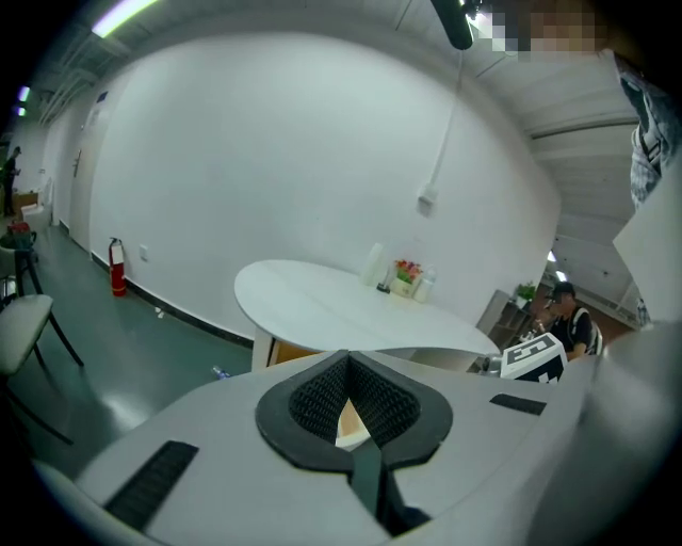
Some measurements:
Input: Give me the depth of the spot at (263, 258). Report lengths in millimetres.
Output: 808
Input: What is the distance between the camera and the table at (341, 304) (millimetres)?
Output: 505
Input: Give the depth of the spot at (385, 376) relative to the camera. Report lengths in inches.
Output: 3.0
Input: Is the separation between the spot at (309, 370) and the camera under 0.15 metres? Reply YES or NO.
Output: YES.
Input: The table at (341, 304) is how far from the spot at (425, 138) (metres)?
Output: 1.002
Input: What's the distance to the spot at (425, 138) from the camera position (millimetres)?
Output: 693
